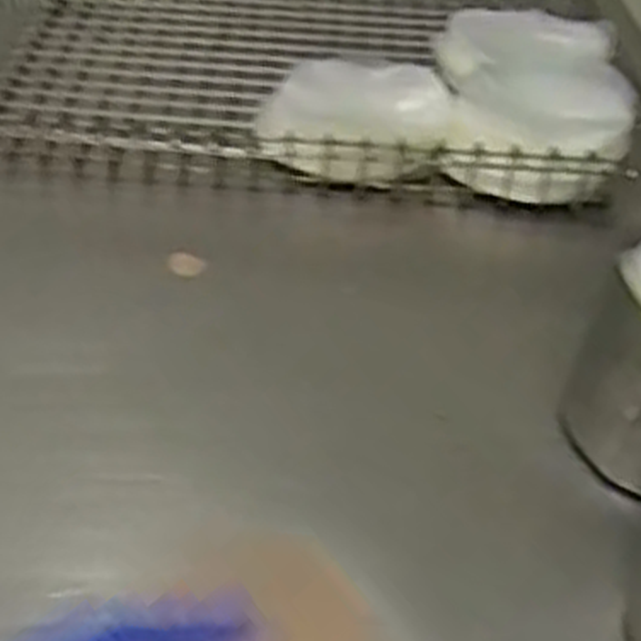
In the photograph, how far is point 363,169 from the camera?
0.800m

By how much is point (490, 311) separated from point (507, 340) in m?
0.031

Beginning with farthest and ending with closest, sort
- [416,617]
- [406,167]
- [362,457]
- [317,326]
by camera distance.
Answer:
[406,167] → [317,326] → [362,457] → [416,617]

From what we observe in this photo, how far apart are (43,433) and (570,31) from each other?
1.988ft

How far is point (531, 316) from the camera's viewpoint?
2.423 feet

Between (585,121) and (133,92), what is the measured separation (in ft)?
1.187

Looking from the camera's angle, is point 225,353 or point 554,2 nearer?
point 225,353

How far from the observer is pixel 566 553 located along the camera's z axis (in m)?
0.576

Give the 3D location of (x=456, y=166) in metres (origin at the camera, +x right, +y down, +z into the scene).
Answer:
(0.093, -0.106, 0.797)

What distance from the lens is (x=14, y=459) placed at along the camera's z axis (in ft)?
1.931

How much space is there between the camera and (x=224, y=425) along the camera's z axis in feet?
2.038

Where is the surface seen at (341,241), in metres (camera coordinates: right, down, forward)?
(0.014, -0.054, 0.788)

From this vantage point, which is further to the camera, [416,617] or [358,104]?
[358,104]

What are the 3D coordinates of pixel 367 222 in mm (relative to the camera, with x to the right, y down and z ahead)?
(33, -69, 816)

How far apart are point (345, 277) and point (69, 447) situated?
9.26 inches

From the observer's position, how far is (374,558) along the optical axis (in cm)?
54.7

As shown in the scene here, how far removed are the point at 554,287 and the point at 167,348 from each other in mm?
272

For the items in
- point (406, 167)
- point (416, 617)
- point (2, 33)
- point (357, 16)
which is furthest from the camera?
point (357, 16)

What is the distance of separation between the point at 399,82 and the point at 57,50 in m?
0.314

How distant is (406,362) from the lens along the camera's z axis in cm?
69.2

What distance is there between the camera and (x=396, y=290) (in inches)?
29.52

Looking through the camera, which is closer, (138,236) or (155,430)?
(155,430)

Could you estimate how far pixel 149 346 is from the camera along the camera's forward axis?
66.3cm
